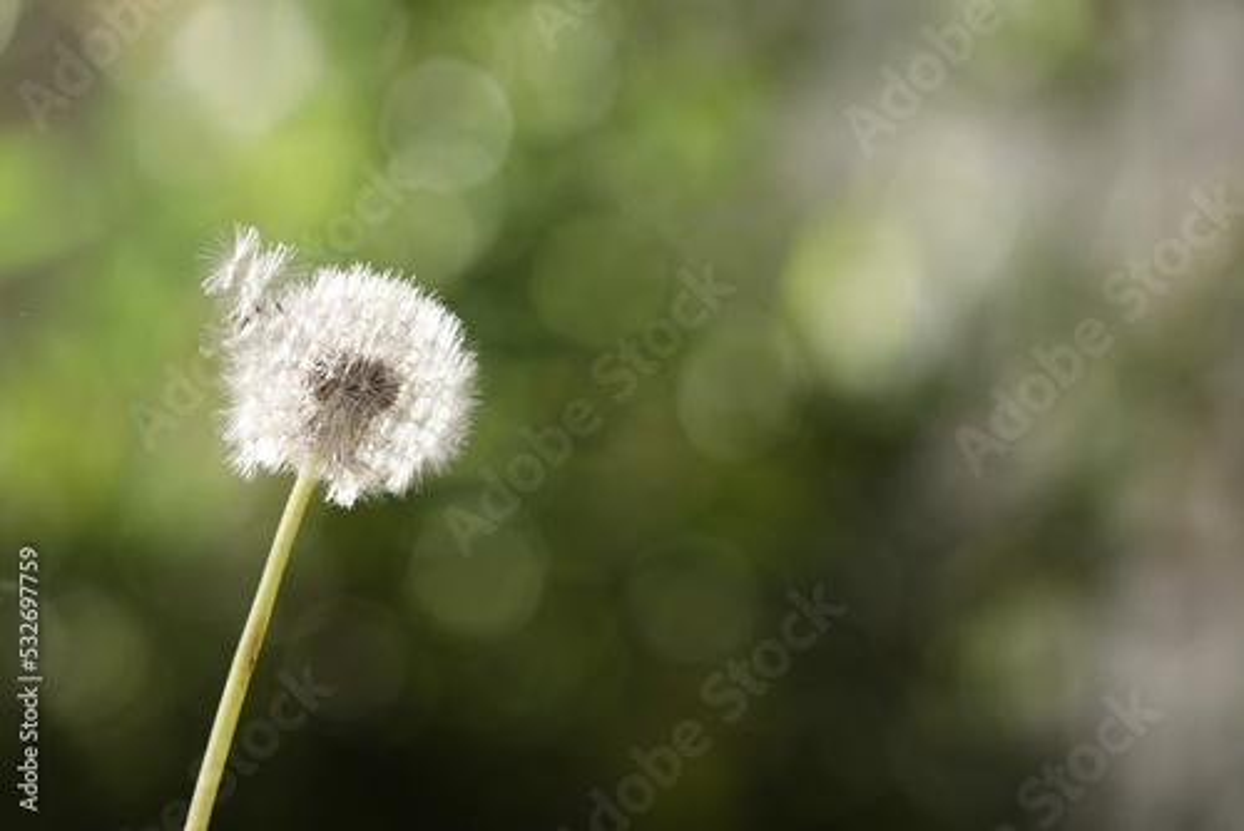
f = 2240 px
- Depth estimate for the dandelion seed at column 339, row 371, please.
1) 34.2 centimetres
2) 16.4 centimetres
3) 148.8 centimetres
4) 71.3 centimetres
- 1
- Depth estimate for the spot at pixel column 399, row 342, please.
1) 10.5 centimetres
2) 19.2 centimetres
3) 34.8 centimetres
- 3
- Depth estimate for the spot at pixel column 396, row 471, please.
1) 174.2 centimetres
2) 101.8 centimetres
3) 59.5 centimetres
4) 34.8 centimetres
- 4
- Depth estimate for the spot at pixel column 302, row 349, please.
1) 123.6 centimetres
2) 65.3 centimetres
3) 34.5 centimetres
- 3
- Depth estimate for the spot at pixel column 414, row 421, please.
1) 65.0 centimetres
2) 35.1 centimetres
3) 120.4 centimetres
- 2
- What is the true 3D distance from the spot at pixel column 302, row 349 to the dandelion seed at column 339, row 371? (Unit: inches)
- 0.3 inches
